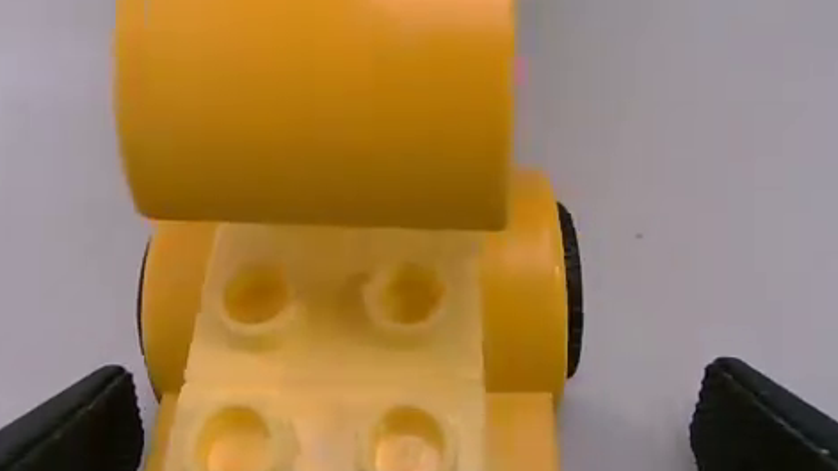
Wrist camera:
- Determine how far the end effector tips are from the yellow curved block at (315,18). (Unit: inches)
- 2.4 inches
